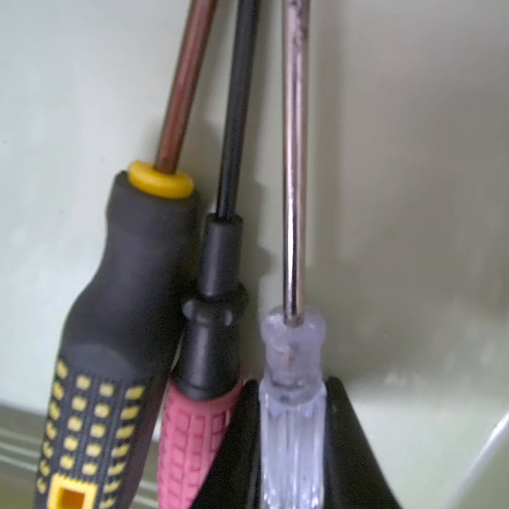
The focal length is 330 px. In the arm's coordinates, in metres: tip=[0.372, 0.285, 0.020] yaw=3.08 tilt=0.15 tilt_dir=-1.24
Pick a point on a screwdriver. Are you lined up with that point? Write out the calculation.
Screwdriver: at (124, 319)
Where the gripper would land: (300, 401)
Gap right in the image ≈ -0.039 m
Gap up in the image ≈ 0.034 m
Image right, in the arm's axes = (cos(yaw), sin(yaw)) = (cos(3.08), sin(3.08)) = (-0.998, 0.062)
Image up, in the arm's axes = (-sin(yaw), cos(yaw)) = (-0.062, -0.998)
Move = gap right × image right + gap up × image up = -0.039 × (-0.998, 0.062) + 0.034 × (-0.062, -0.998) = (0.037, -0.036) m
New position = tip + move = (0.372, 0.285) + (0.037, -0.036) = (0.409, 0.249) m
Distance to move = √(0.037² + (-0.036)²) = 0.052 m
Lined up (within 0.02 m)? 0.052 ≥ 0.02, so no
